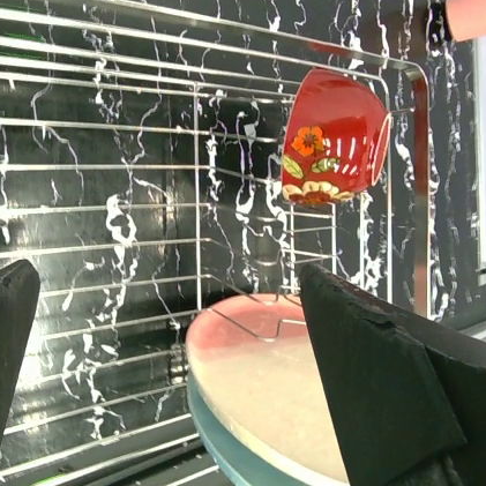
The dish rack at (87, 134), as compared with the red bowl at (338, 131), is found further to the left in the image.
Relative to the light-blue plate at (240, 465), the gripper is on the left.
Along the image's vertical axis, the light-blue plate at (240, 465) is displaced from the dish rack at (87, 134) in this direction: down.
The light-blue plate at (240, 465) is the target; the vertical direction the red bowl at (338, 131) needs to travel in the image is down.
